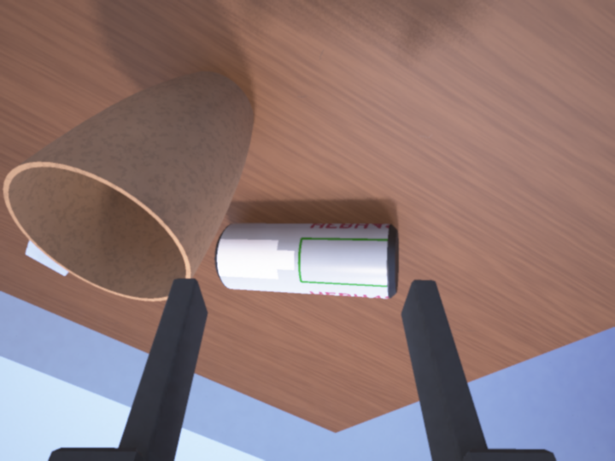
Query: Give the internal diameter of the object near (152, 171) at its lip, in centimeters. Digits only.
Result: 8
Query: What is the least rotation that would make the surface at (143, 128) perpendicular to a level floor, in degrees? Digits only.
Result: 2
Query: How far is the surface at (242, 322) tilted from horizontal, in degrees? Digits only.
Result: 0
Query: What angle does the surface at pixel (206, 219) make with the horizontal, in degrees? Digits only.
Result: 88
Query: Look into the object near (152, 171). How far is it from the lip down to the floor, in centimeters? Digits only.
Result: 12
